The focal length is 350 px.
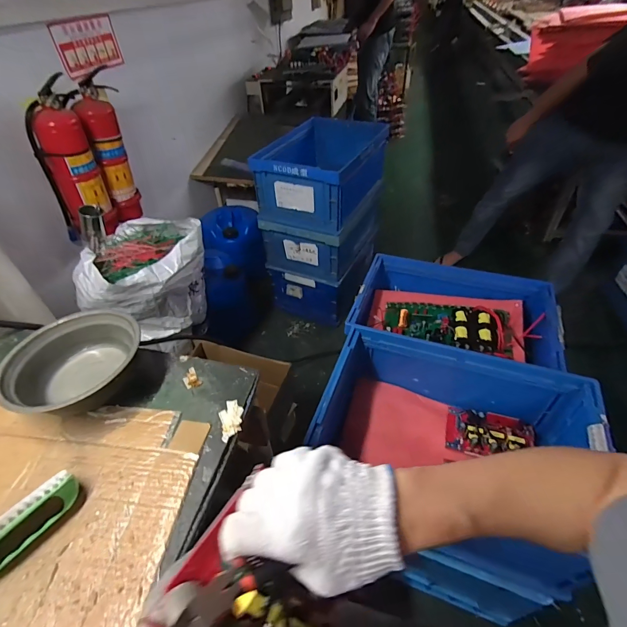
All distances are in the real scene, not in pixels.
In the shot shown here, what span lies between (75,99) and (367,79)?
2029mm

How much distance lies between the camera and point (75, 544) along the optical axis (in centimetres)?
39.3

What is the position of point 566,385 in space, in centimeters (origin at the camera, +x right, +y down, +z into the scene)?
(55.4, 15.7, 77.6)

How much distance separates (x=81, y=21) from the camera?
113.3 centimetres

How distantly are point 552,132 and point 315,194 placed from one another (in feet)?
2.801

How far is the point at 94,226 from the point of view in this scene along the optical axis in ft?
3.348

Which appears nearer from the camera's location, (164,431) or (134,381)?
(164,431)

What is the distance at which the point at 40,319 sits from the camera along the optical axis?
0.913 meters

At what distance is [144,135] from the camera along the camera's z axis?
5.340 ft

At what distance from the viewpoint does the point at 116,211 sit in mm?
1258

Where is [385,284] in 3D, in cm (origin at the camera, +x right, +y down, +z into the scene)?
(25.5, -10.4, 124.7)

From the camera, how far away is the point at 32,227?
112.5 cm

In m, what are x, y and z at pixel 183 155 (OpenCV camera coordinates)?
(-0.657, -0.798, 1.788)

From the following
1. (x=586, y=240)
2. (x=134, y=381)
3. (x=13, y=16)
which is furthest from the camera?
(x=586, y=240)

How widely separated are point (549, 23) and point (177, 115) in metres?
1.690

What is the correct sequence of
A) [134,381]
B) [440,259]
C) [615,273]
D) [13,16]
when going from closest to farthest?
[134,381], [13,16], [615,273], [440,259]

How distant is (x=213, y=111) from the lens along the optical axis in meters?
1.946

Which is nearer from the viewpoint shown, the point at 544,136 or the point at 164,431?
the point at 164,431

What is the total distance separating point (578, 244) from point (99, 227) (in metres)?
1.734

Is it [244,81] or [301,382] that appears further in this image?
[244,81]

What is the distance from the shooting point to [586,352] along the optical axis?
59.12 inches

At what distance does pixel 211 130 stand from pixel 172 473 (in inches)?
77.37

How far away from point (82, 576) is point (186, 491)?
0.399 ft
